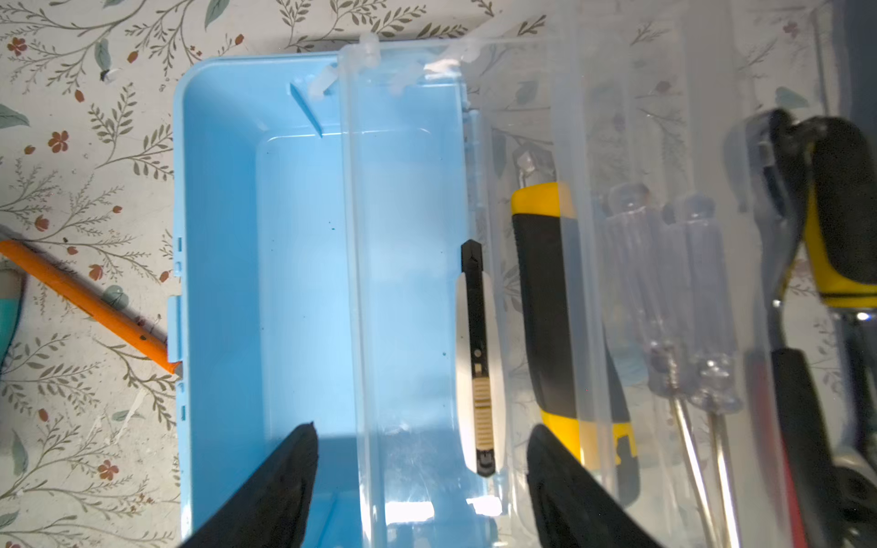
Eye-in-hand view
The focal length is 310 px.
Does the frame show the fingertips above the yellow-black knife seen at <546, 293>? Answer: No.
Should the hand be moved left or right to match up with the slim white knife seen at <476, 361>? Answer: My answer: right.
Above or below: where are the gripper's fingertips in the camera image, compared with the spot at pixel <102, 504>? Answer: In the camera image, the gripper's fingertips are above the spot at pixel <102, 504>.
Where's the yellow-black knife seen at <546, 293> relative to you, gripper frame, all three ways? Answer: Head 2.3 in right, 0.6 in up and 2.3 in forward.
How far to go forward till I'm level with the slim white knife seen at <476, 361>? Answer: 1.9 in.
